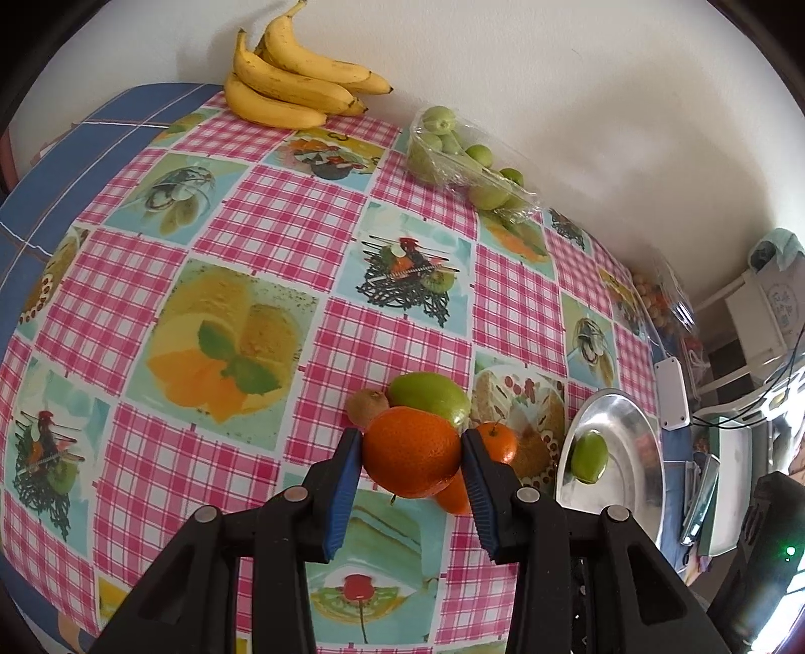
(1) Is it correct to say that the green fruit at (x=426, y=391) sits nearer to the camera than the orange at (x=412, y=448)?
Solution: no
(2) A shout from the camera bounces off each object. Which of the orange at (x=412, y=448) or the green fruit at (x=426, y=391) sends its echo back slower?
Solution: the green fruit
